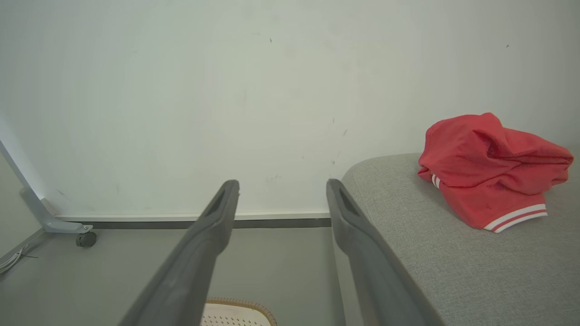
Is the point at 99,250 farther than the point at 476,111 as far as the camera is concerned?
Yes

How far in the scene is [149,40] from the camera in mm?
539

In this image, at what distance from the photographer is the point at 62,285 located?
26.05 inches

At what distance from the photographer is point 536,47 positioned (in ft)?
1.570

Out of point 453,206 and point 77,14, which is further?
point 77,14

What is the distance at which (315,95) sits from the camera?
57.8cm

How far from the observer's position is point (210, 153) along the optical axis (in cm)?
68.4

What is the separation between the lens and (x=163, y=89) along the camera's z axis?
599 millimetres

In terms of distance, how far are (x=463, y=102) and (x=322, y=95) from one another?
36.1cm

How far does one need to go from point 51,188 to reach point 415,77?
1.283m

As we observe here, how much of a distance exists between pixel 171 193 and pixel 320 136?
0.548m

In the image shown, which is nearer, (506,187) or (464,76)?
(506,187)

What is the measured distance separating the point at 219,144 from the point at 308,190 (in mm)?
313

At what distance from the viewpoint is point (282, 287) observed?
2.016ft

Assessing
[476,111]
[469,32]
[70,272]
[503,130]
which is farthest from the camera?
[70,272]

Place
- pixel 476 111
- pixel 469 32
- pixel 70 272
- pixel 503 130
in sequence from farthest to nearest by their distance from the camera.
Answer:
pixel 70 272 → pixel 476 111 → pixel 469 32 → pixel 503 130

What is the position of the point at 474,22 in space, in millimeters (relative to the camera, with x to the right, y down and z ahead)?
(406, -353, 470)

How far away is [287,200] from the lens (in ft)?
2.445

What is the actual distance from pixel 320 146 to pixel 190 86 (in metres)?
0.393

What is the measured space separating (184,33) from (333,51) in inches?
14.38

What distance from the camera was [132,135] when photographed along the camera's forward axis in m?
0.674

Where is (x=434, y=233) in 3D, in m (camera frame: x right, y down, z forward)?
(0.185, 0.069, 0.284)

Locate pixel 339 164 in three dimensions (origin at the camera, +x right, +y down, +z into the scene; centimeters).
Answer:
(14.3, -4.8, 66.8)
